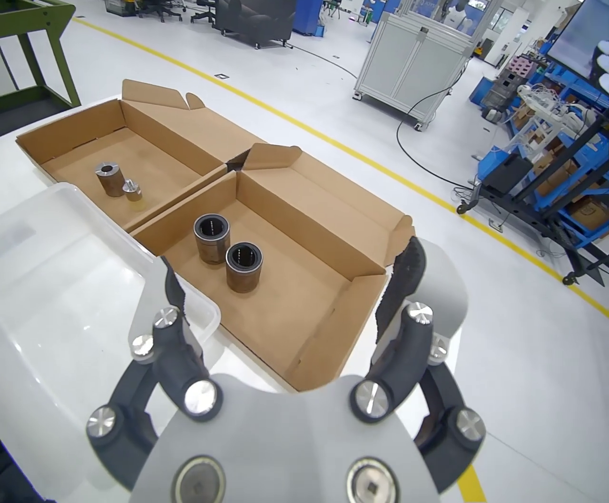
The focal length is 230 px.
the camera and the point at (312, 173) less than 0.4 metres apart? nope
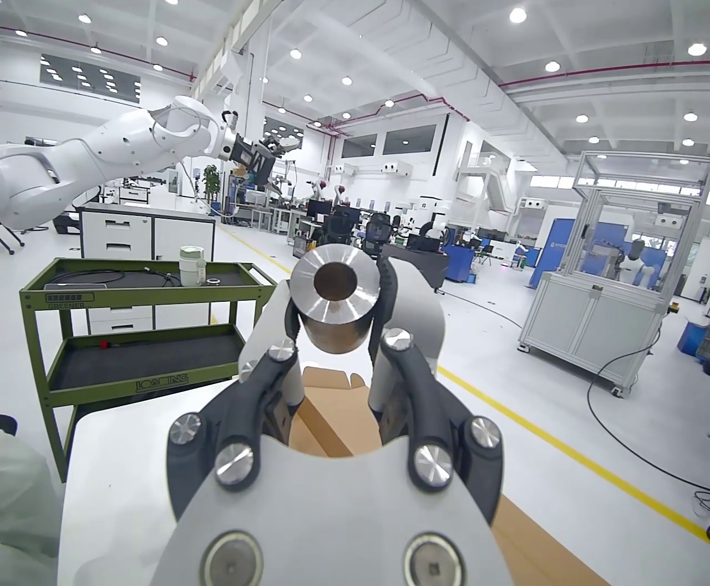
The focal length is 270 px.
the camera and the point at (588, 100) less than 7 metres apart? yep
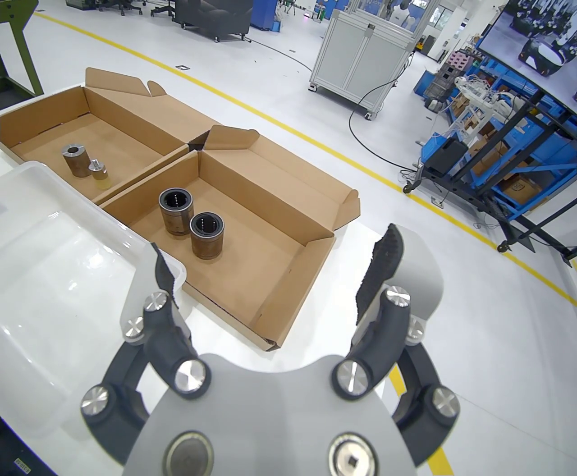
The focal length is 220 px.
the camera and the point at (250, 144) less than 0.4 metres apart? nope
